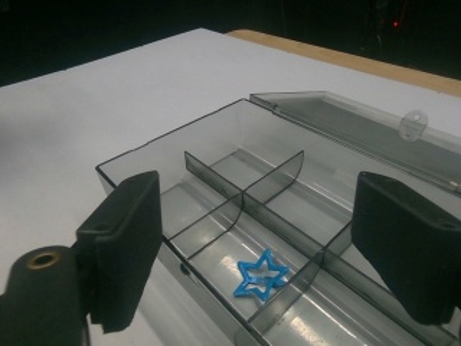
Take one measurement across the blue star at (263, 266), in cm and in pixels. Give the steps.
True size ≈ 2.5 cm
Edge pixels: (259, 295), (266, 250)
Size in pixels = √((266 - 259)² + (295 - 250)²) = 46 px
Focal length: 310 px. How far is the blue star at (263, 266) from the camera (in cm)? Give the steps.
Depth = focal length × true size / size in pixels = 310 × 2.5 / 46 = 16.8 cm
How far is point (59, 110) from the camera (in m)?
0.35
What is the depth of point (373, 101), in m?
0.33
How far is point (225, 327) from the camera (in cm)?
14.0
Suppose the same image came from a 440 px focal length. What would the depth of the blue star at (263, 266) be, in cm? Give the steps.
Depth = focal length × true size / size in pixels = 440 × 2.5 / 46 = 23.9 cm
